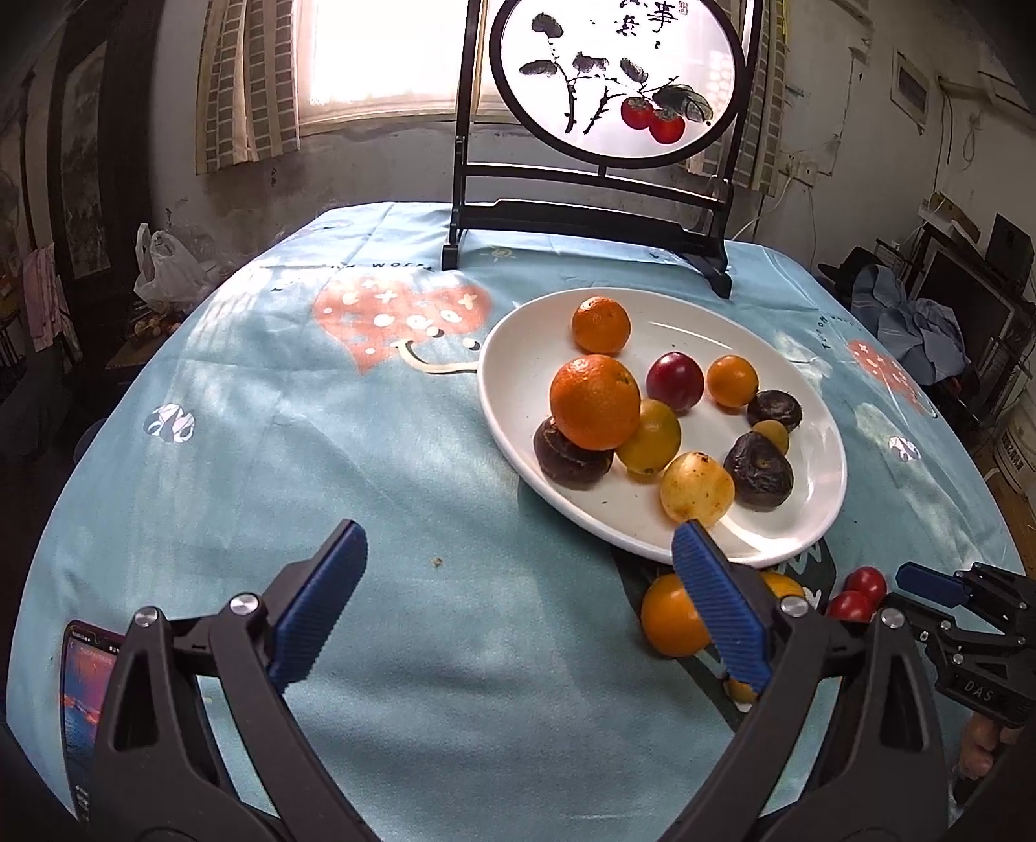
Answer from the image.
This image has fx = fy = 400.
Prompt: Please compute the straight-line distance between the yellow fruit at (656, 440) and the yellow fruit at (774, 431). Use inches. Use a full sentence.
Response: The yellow fruit at (656, 440) and the yellow fruit at (774, 431) are 3.8 in apart.

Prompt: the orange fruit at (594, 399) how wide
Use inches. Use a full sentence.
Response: Side to side, the width of the orange fruit at (594, 399) is about 1.7 in.

